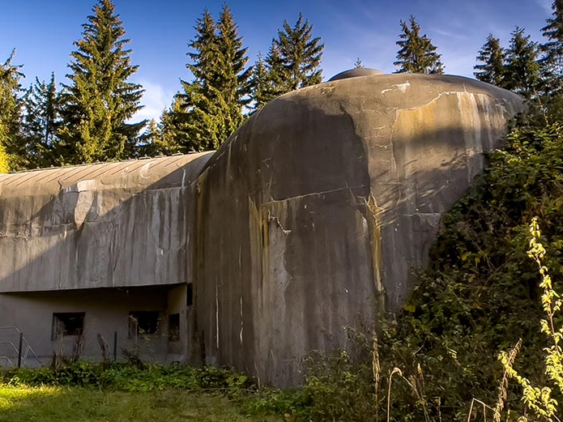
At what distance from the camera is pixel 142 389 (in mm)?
7195

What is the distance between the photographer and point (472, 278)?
5.99 m

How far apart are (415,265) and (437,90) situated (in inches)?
108

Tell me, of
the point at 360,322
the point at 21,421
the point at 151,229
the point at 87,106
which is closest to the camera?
the point at 21,421

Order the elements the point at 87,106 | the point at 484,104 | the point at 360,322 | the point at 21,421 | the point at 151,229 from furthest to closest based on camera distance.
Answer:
1. the point at 87,106
2. the point at 151,229
3. the point at 484,104
4. the point at 360,322
5. the point at 21,421

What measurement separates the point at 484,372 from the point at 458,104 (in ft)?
13.9

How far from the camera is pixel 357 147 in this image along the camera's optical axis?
7.00 metres

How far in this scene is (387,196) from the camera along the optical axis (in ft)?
22.3

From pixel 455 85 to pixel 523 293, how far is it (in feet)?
11.5

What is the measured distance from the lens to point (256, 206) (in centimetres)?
771

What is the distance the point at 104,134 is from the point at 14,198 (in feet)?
37.9

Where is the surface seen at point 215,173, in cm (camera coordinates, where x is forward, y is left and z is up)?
(940, 137, 75)

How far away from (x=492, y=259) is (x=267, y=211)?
3.20m

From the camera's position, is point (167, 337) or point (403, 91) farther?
point (167, 337)

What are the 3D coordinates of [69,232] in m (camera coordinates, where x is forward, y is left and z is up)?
(10.92, 5.27, -0.52)

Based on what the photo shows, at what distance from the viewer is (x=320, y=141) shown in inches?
284

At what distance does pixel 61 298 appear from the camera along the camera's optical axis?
11148 mm

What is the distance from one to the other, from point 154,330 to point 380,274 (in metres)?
7.16

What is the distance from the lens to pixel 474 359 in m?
4.87

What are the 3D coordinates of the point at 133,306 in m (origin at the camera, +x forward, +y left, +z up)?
(11.53, 3.87, -2.49)

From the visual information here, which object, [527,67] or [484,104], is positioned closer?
[484,104]

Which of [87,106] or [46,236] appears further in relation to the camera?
[87,106]

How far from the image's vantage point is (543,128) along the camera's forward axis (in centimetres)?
734
